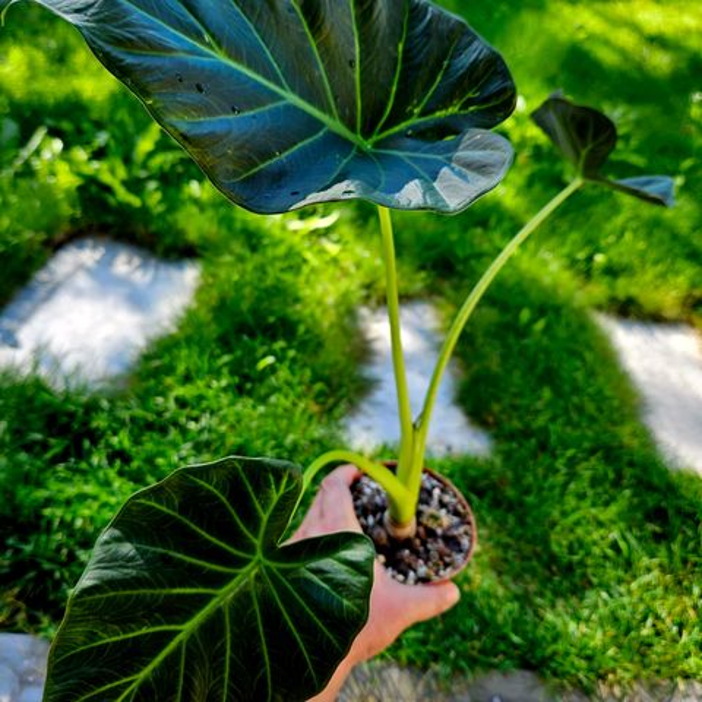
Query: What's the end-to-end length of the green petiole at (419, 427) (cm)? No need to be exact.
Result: around 25 centimeters
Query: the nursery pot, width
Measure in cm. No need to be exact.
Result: around 10 centimeters
